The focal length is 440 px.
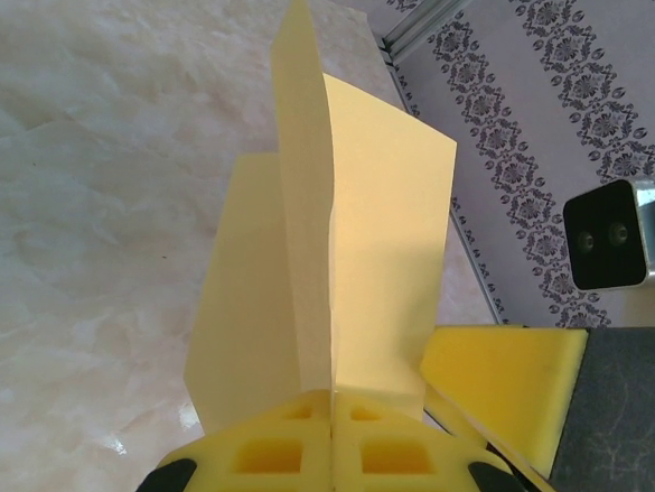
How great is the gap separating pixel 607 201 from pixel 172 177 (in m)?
0.291

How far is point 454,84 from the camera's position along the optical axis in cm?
71.4

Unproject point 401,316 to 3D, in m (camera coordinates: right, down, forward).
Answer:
(0.020, 0.019, 0.121)

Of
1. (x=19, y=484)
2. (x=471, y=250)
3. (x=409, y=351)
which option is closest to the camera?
(x=409, y=351)

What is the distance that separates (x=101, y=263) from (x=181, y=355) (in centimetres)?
7.9

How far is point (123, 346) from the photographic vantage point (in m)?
0.270

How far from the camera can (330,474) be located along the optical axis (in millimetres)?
61

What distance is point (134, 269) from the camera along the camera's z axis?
0.964 ft

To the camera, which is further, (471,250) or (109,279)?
(471,250)

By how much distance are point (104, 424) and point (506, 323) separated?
0.605m

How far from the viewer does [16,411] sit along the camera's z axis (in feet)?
0.733

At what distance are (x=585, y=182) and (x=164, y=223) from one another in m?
0.556

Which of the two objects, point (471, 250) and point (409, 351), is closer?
point (409, 351)

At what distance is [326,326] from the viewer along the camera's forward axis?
0.342 ft

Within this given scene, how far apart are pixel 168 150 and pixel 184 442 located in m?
0.216

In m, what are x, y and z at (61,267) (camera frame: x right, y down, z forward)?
(-0.161, 0.013, 0.264)

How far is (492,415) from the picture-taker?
0.095 metres

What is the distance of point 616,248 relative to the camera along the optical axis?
15.0 cm

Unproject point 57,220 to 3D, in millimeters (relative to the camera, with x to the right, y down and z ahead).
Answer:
(-168, -16, 273)

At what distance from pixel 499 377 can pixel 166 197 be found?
29.1 cm

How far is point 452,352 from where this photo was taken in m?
0.105

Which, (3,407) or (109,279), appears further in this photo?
(109,279)

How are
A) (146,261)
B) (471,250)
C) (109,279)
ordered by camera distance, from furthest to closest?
(471,250) → (146,261) → (109,279)
